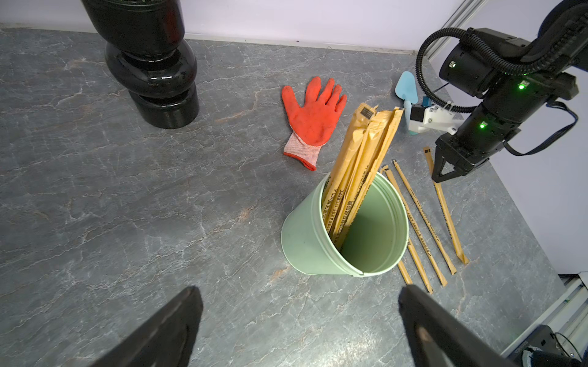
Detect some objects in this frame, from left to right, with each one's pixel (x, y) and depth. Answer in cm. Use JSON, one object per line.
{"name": "glossy black vase", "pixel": [146, 51], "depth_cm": 22.7}
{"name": "red glove", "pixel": [313, 124], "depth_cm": 42.0}
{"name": "yellow paper-wrapped stick", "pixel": [334, 207], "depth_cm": 21.6}
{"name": "yellow paper-wrapped stick", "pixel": [352, 140], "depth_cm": 17.6}
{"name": "yellow paper-wrapped stick", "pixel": [377, 124], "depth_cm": 16.6}
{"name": "yellow paper-wrapped stick", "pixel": [459, 252], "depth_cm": 42.0}

